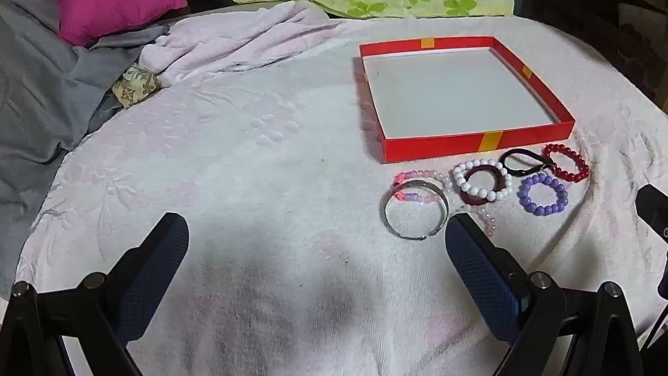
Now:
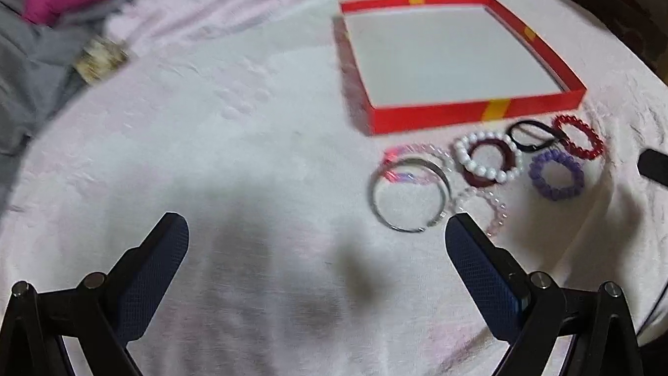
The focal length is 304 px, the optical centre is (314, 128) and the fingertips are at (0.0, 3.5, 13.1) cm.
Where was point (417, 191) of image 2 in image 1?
[420, 208]
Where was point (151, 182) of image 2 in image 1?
[193, 196]
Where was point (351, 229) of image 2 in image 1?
[365, 236]
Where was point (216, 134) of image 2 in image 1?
[251, 158]
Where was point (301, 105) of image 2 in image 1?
[325, 137]
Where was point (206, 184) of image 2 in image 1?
[244, 199]
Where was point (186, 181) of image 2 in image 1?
[225, 196]
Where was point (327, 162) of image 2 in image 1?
[347, 184]
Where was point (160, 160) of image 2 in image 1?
[200, 177]
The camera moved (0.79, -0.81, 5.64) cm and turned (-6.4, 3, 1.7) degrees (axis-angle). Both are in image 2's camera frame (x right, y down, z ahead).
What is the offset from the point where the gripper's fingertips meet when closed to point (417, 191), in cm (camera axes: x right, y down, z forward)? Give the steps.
In image 1: (420, 208)
Lens distortion: too large to triangulate
Depth: about 23.3 cm
Right of the camera: about 8.3 cm
Down from the camera: about 5.1 cm
From the fingertips = (right, down, depth) - fingertips = (8.3, 5.1, 23.3) - (0.0, 3.5, 13.1) = (8.3, 1.6, 10.2) cm
Is that point where the fingertips would close? no
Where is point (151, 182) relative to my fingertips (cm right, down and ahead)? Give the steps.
In image 1: (193, 196)
Lens distortion: too large to triangulate
Depth: about 27.7 cm
Right of the camera: about -16.8 cm
Down from the camera: about 5.5 cm
From the fingertips = (right, down, depth) - fingertips = (-16.8, 5.5, 27.7) - (0.0, 3.5, 13.1) = (-16.8, 2.0, 14.6) cm
Is that point where the fingertips would close? no
